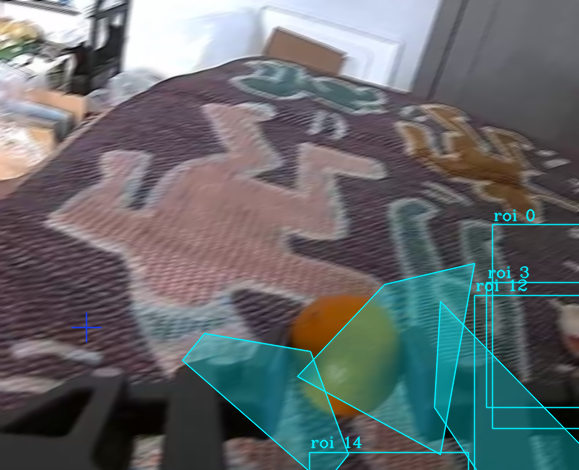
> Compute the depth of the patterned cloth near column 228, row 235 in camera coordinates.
Around 24.2 centimeters
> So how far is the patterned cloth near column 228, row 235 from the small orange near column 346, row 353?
Around 12.5 centimeters
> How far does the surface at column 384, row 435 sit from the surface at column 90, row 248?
Around 13.6 centimeters
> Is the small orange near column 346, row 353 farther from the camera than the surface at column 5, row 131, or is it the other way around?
The surface at column 5, row 131
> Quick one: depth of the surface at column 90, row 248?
Around 21.2 centimeters
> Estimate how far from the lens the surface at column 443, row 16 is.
Around 148.5 centimeters
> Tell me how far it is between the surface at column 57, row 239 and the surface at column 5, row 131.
Around 95.9 centimeters
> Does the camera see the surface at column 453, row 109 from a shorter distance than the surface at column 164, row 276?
No
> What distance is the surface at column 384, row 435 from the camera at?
Around 17.2 centimeters
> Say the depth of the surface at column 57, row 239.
Around 21.1 centimeters
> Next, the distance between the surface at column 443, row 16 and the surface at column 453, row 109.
Around 119.8 centimeters
